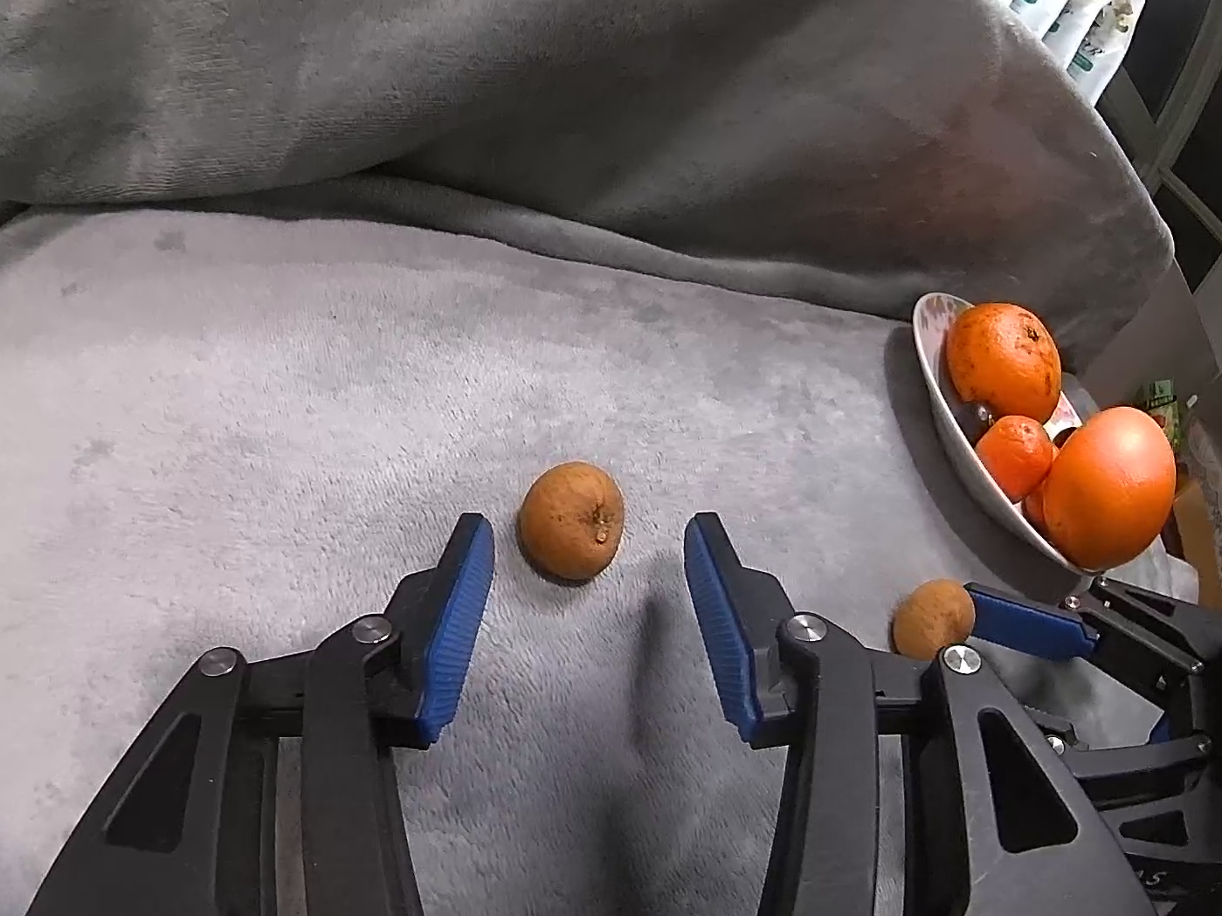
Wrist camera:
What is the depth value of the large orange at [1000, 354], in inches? 7.9 in
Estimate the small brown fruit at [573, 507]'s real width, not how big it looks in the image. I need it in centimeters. 2.4 cm
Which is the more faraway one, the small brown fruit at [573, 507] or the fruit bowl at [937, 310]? the fruit bowl
